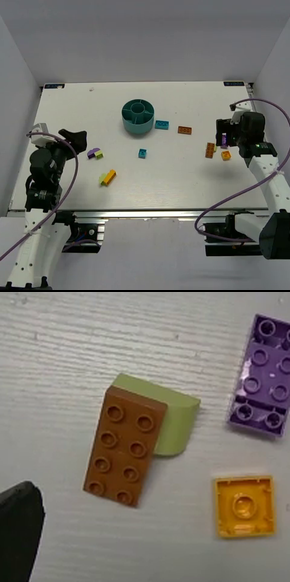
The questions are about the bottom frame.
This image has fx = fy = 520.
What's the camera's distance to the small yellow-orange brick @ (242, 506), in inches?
11.3 inches
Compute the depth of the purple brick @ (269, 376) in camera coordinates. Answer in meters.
0.284 meters
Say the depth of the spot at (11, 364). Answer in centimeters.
31.2 centimeters
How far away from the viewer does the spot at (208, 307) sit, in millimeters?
307 millimeters
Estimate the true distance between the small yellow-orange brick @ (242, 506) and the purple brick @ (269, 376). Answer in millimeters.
74 millimeters
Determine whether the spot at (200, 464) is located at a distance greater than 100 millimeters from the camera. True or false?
true
